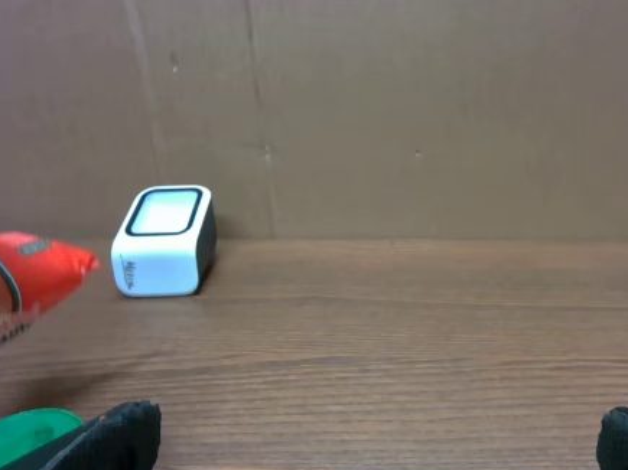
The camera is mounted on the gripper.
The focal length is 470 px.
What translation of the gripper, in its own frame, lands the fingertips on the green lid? Left: 18 cm / down: 10 cm / forward: 9 cm.
